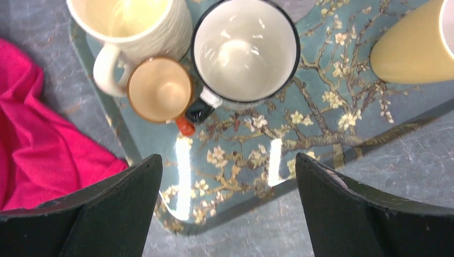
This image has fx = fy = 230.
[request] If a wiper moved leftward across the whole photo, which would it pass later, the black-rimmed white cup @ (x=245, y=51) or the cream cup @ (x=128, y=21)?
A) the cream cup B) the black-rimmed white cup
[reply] A) the cream cup
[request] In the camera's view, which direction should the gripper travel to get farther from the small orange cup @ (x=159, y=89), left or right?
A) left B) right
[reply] B) right
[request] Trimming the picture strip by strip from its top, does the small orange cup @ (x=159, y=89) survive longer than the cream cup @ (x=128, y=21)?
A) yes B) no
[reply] A) yes
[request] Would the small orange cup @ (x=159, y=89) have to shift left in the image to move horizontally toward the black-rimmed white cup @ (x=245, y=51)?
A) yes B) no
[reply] B) no
